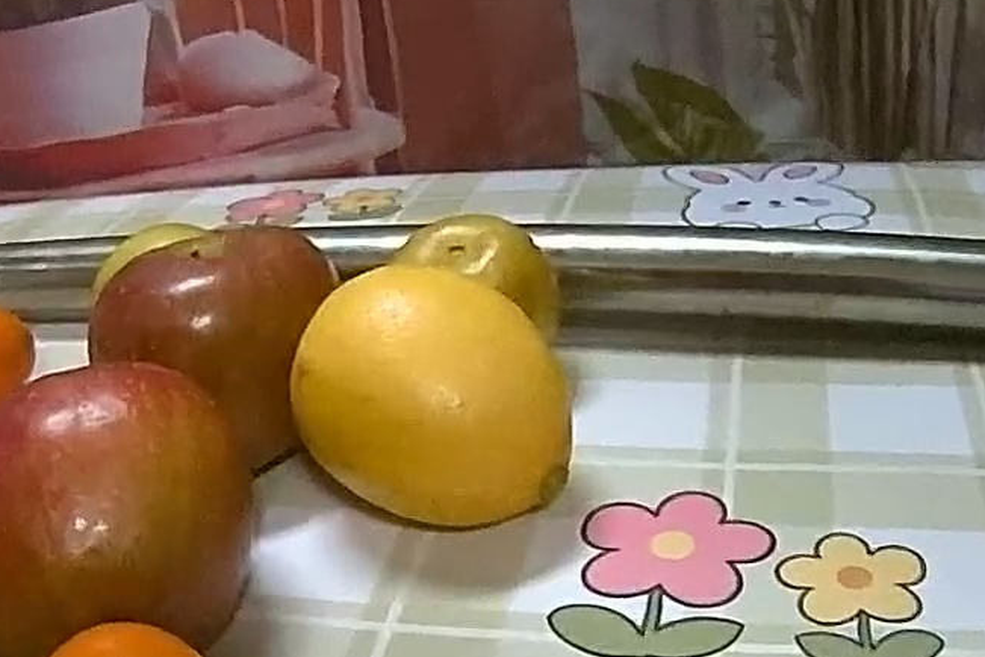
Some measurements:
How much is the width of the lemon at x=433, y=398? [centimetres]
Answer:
Something like 5.9 cm.
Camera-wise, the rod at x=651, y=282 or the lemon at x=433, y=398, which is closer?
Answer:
Closer: the lemon
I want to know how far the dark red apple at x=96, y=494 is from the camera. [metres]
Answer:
About 0.203 m.
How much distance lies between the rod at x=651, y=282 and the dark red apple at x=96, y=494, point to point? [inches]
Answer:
Estimated: 6.7 in.
